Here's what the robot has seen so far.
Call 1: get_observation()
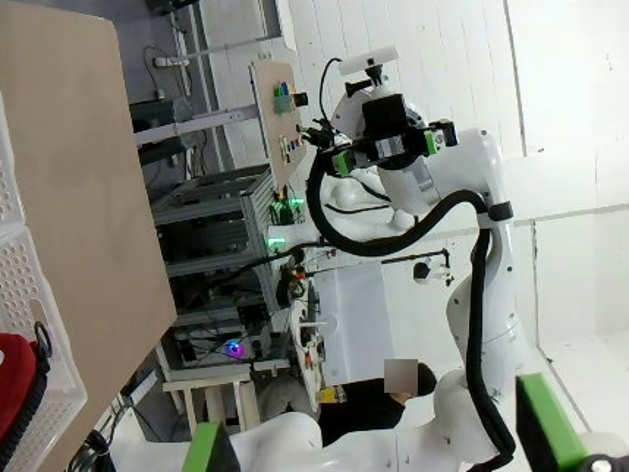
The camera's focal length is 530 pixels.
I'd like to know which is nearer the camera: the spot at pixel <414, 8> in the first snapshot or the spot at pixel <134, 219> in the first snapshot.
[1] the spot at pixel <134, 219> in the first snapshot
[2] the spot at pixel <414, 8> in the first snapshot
1

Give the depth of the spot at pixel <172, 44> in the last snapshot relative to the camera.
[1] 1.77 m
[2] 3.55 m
2

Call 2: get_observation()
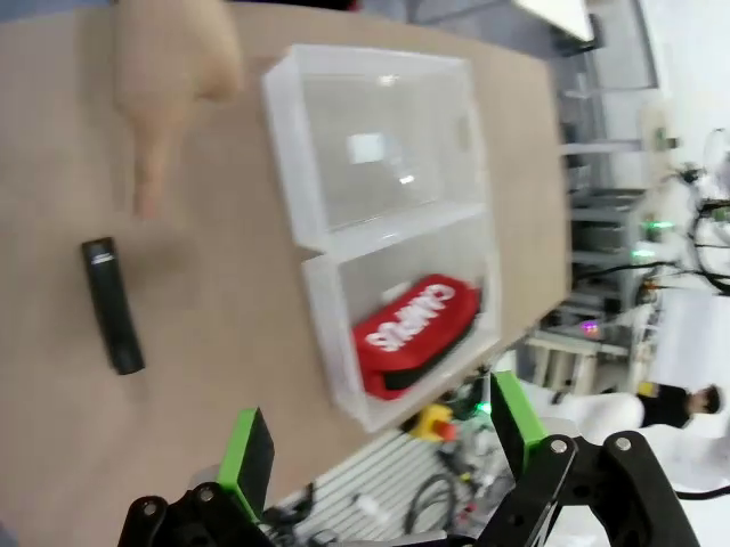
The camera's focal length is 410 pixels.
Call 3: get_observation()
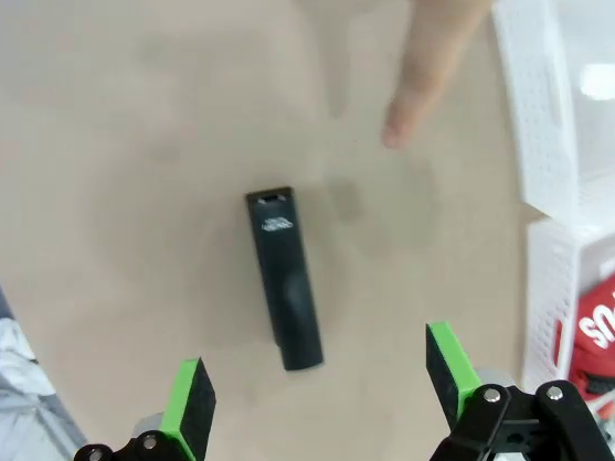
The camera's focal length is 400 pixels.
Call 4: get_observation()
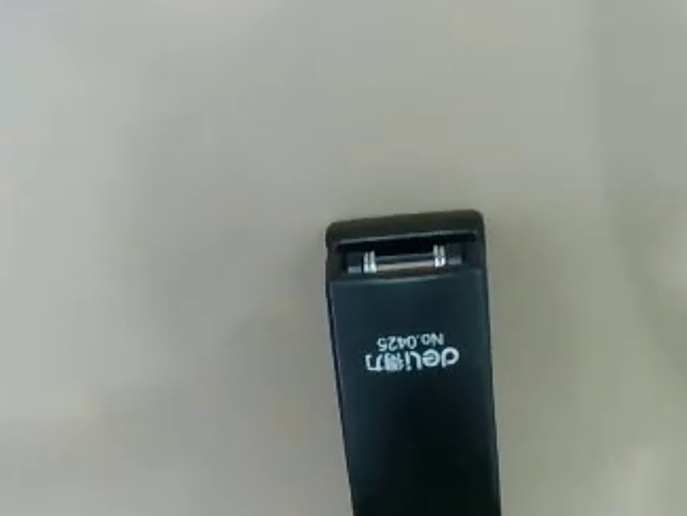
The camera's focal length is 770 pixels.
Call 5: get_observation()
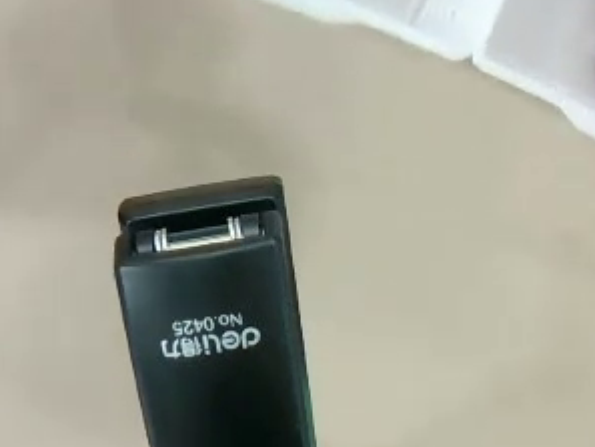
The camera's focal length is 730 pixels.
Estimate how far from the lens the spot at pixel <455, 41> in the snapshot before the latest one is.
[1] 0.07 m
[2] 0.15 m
2

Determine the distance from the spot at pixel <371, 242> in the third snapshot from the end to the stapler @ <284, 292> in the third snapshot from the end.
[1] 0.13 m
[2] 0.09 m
2

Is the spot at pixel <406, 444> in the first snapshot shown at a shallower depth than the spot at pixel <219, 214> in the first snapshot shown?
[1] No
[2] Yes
2

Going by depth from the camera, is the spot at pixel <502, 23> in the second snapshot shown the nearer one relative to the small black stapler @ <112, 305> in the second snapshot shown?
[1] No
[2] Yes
1

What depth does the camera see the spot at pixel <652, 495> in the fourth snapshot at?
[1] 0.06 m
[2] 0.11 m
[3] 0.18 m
3

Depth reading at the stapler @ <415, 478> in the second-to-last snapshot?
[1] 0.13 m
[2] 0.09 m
1

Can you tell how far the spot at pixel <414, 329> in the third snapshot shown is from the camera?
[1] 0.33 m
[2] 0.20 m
1

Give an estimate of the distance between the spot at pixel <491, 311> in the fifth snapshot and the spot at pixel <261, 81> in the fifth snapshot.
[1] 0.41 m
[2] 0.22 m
2

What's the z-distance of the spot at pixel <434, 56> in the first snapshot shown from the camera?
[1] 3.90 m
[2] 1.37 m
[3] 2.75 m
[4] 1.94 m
1

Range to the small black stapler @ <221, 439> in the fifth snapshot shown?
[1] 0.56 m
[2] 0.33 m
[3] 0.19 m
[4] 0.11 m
4

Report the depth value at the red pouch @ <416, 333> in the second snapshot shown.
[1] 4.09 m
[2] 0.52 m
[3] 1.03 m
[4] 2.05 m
2

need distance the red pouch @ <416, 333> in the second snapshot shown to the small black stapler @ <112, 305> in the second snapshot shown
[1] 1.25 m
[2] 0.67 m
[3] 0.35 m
3

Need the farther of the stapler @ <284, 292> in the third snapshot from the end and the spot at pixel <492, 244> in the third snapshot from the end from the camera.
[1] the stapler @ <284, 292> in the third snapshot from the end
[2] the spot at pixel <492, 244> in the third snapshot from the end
2

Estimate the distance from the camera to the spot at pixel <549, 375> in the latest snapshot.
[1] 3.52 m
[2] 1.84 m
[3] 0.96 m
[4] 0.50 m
4

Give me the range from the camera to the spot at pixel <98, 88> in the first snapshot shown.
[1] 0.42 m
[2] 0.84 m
2

